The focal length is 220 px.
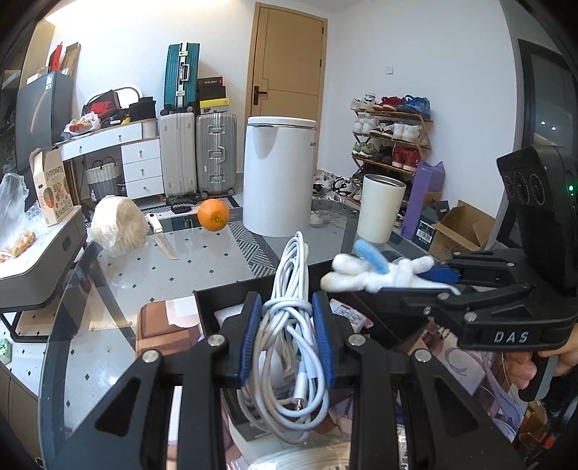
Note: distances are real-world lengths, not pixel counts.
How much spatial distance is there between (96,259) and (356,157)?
193.6cm

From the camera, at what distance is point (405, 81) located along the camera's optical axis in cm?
130.8

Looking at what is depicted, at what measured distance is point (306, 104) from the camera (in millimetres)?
2236

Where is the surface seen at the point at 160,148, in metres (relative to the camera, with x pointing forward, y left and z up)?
(1.445, 1.015, 0.735)

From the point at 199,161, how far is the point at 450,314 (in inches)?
73.95

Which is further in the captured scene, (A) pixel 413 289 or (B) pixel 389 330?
(B) pixel 389 330

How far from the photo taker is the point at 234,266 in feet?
1.095

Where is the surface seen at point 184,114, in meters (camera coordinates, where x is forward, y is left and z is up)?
(1.391, 0.808, 0.978)

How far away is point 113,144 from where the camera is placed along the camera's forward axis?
1219mm

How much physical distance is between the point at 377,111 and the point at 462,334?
70.43 inches

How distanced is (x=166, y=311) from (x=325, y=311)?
22.2cm

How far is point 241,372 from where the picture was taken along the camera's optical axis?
0.069 metres

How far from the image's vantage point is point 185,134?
57.90 inches

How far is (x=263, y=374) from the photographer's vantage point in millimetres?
85

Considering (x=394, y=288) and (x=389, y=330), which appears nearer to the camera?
(x=394, y=288)

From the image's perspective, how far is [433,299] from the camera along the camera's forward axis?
110mm

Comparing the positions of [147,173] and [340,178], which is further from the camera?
[340,178]

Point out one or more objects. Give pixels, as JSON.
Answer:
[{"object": "coiled white charging cable", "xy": [287, 336]}]
